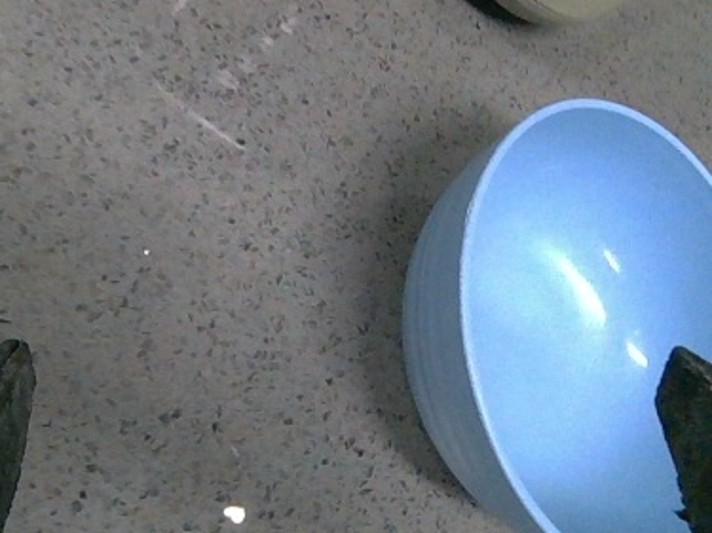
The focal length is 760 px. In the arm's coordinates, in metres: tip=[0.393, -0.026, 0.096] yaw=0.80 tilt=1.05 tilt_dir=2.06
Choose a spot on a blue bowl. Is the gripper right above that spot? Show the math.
Blue bowl: pixel (612, 338)
Where the gripper would land: (96, 466)
Offset right in the image ~ 0.178 m
Offset up in the image ~ 0.058 m
Image right, in the arm's axes = (cos(yaw), sin(yaw)) = (cos(0.80), sin(0.80)) = (0.697, 0.717)
Image up, in the arm's axes = (-sin(yaw), cos(yaw)) = (-0.717, 0.697)
Move = offset right * image right + offset up * image up = 0.178 * (0.697, 0.717) + 0.058 * (-0.717, 0.697) = (0.082, 0.168) m
Goal = tip + move = (0.393, -0.026) + (0.082, 0.168) = (0.475, 0.142) m
Distance to move = sqrt(0.082**2 + 0.168**2) = 0.187 m
Lined up (within 0.02 m)? 0.187 >= 0.02, so no
